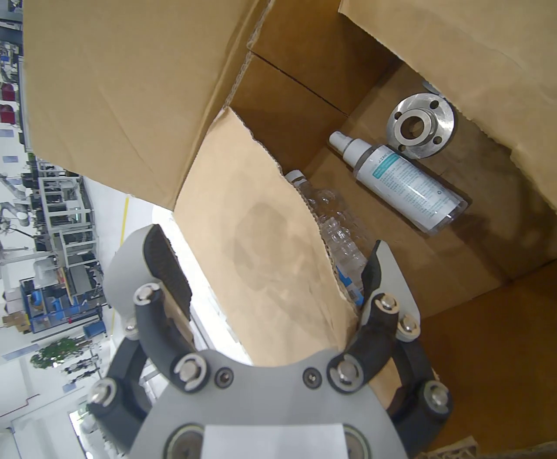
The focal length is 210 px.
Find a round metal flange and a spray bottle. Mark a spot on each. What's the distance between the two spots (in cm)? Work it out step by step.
Round metal flange: at (420, 124), depth ≈ 18.7 cm
Spray bottle: at (404, 187), depth ≈ 17.8 cm
Offset in the image plane ≈ 6.6 cm
Depth offset = 18.7 - 17.8 = 0.9 cm
Straight-line distance = √(offset in the image plane² + depth offset²) = √(6.6² + 0.9²) = 6.7 cm
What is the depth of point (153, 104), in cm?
14.0
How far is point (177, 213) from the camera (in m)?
0.198
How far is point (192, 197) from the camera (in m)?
0.175
